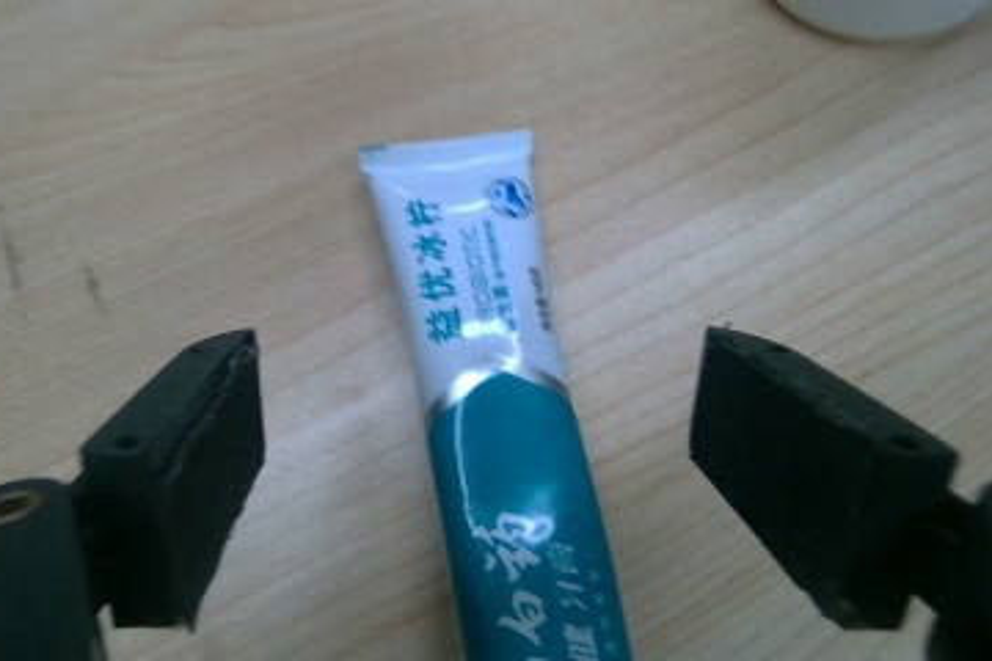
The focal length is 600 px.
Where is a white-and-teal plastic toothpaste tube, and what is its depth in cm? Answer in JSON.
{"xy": [535, 596], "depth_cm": 11.5}
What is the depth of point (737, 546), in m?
0.13
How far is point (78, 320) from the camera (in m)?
0.16
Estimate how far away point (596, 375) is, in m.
0.15
